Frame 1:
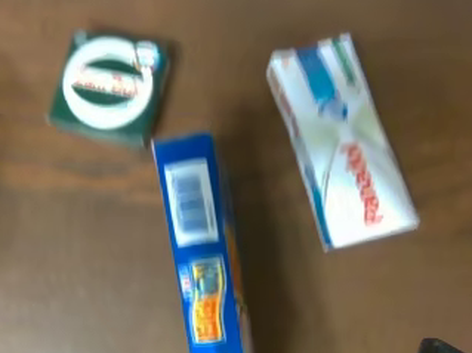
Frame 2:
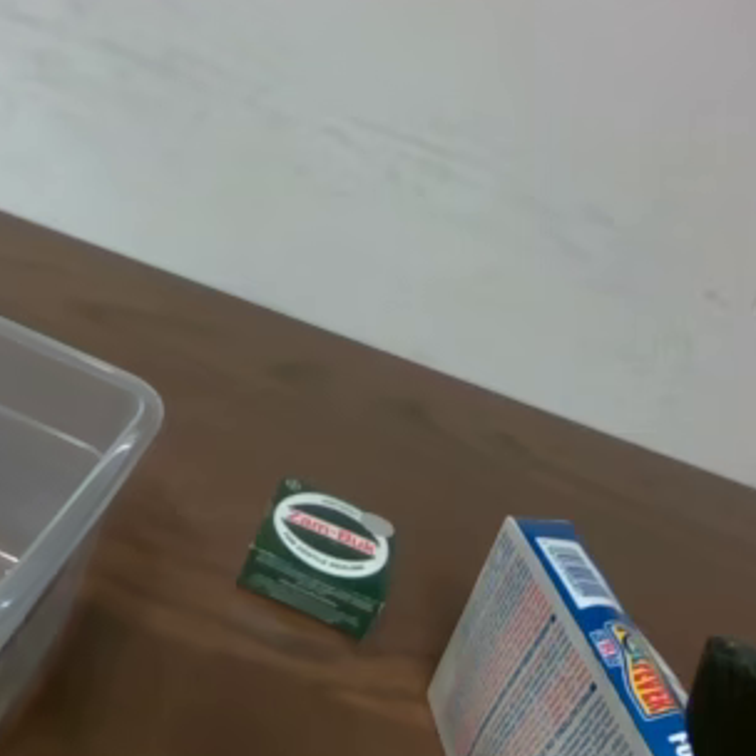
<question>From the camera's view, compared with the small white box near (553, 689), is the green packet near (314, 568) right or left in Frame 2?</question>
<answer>left</answer>
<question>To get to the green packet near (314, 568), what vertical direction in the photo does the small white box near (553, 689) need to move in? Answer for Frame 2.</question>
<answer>up</answer>
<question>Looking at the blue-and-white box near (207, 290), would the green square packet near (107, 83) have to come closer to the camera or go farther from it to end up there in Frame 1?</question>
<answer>closer</answer>
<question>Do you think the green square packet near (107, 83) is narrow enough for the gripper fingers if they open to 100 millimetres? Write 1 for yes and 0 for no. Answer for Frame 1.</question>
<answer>1</answer>
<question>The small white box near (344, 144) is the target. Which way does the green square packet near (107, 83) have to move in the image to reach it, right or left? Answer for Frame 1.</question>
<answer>right</answer>
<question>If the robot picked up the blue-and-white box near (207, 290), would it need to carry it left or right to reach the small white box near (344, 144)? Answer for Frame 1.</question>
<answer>right</answer>
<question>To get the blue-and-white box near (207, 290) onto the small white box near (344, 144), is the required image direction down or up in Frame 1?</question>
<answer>up</answer>
